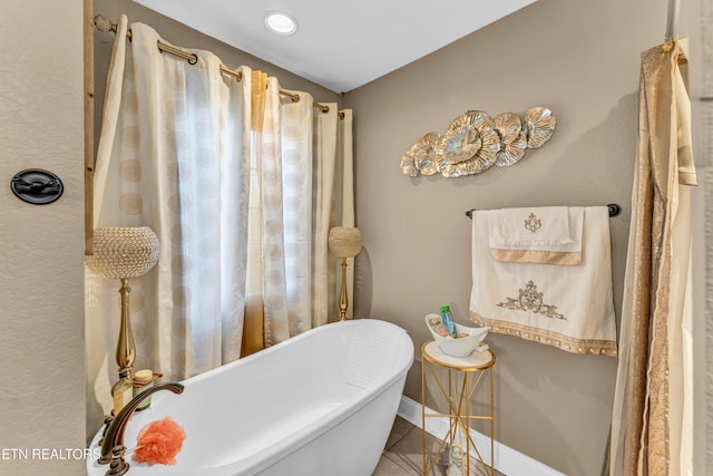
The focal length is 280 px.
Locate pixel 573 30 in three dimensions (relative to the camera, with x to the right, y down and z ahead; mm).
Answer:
(987, -944, 1272)

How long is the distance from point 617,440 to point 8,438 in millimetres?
1603

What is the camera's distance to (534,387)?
1.39m

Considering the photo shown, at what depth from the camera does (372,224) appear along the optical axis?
6.98 ft

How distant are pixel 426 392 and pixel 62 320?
6.25ft

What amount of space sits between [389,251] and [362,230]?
0.31 m

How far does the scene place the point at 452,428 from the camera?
162cm

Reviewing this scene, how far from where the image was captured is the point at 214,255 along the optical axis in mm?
1497

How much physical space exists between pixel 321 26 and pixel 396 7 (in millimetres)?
409

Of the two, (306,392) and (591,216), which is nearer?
(591,216)

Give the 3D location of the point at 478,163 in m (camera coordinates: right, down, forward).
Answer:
(0.67, -0.41, 1.54)

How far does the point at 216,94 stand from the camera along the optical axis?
150 cm

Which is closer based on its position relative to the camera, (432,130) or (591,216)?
(591,216)

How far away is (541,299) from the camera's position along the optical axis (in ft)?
4.26

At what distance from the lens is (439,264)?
5.77ft

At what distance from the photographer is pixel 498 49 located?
4.90 ft

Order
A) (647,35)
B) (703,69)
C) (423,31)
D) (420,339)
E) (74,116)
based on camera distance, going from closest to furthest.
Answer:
(703,69), (74,116), (647,35), (423,31), (420,339)

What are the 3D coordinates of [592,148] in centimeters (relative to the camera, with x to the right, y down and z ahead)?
(104, -39, 123)

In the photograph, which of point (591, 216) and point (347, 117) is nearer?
point (591, 216)

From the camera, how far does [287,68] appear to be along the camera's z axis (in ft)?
6.30

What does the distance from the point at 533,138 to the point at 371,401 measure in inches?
56.5

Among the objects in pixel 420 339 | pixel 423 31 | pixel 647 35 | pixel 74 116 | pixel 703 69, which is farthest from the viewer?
pixel 420 339

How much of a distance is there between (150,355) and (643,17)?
2.61 metres
